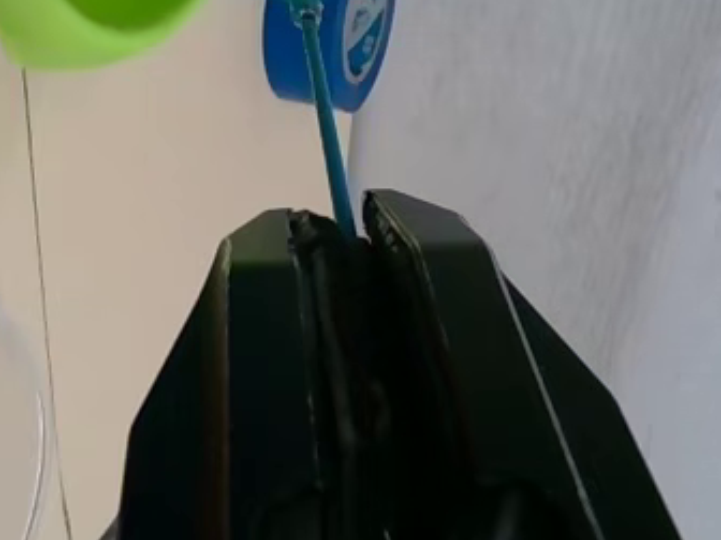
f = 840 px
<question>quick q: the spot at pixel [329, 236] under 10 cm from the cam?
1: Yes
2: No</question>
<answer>1</answer>
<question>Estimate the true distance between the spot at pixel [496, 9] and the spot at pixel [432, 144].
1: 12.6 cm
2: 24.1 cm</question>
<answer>1</answer>
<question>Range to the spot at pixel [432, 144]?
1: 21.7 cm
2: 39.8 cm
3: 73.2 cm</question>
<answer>3</answer>
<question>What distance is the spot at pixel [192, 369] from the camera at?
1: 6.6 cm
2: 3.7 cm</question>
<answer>1</answer>
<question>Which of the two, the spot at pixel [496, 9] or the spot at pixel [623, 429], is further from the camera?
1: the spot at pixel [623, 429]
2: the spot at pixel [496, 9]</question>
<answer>2</answer>
